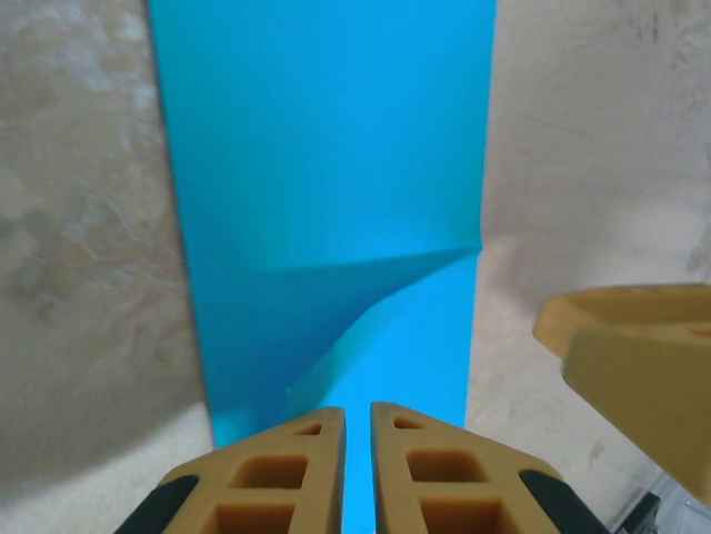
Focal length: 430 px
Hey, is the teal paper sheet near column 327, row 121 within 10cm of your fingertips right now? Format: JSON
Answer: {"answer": true}
